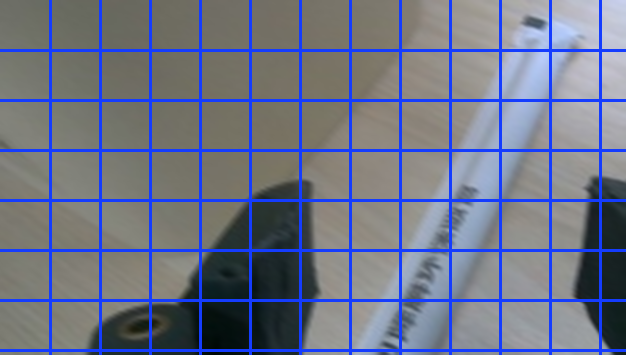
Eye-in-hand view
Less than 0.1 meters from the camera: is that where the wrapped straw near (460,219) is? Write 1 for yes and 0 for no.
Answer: 0
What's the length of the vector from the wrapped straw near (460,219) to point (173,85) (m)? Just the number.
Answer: 0.085
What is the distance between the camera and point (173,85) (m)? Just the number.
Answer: 0.115
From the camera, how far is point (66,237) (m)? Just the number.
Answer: 0.172
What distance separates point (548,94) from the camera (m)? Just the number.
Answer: 0.178
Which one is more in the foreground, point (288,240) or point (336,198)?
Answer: point (288,240)
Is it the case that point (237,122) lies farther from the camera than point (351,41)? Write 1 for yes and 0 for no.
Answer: 0
